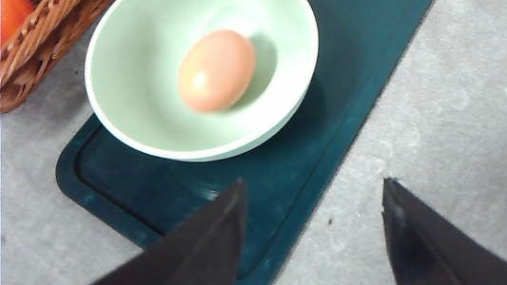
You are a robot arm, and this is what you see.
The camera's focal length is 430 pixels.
* **depth reading for the egg at 216,69 (m):** 0.259
* **object width the egg at 216,69 (m):** 0.045
* **sensor-to-bowl at 125,44 distance (m):** 0.267
